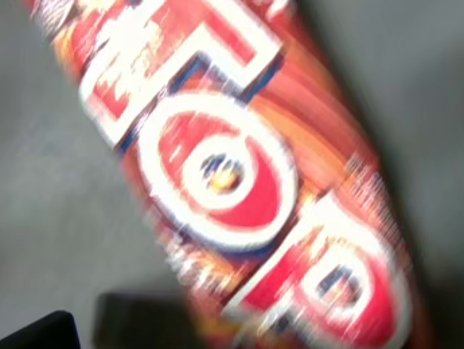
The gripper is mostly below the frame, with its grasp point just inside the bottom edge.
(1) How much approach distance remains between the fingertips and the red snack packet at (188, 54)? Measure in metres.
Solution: about 0.013 m
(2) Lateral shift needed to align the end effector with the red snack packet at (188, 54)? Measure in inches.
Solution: left: 0.6 in
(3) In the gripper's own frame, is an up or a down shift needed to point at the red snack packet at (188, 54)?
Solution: up
